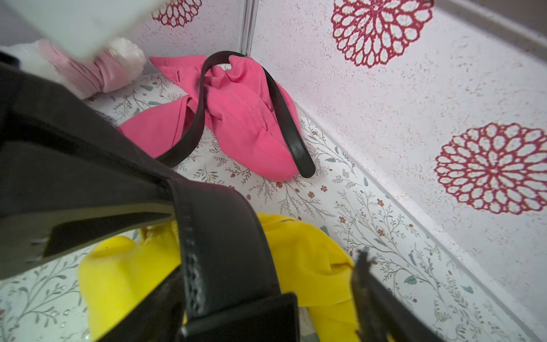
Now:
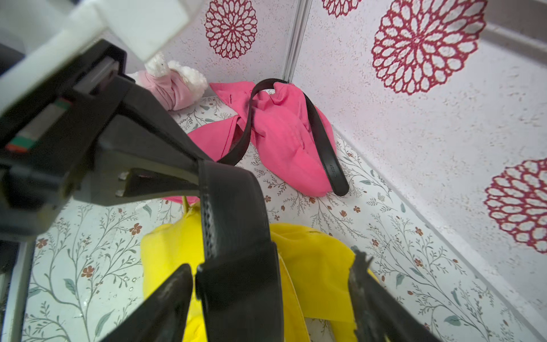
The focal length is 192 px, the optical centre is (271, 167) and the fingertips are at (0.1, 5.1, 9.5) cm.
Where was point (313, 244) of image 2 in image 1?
[288, 234]
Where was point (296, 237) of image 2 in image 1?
[271, 228]
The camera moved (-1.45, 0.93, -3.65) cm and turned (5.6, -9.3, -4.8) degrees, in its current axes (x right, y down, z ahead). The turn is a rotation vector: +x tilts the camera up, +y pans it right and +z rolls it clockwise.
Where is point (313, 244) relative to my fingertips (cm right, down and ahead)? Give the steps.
Match in image 1: (288, 234)
Lens distortion: small
Corrected for the turn = (288, 234) rotated by (-5.6, 9.3, 4.8) degrees = (315, 261)
Parallax in y = 261 - 244 = 17 px
Pixels from centre = 261 - 167 = 94 px
Depth = (focal length × move down - pixels from centre × move ahead) / parallax = (192 × 0.93 - 94 × (-3.65)) / 17 = (178.56 - (-343.1)) / 17 = 521.66 / 17 = 30.7 cm
Right of the camera ≈ 6.8 cm
Down from the camera ≈ 11.6 cm
From the fingertips = (right, down, depth) - fingertips = (6.8, 11.6, 30.7) - (0.1, 5.1, 9.5) = (6.7, 6.5, 21.2) cm
Would the fingertips close on that exact spot? no
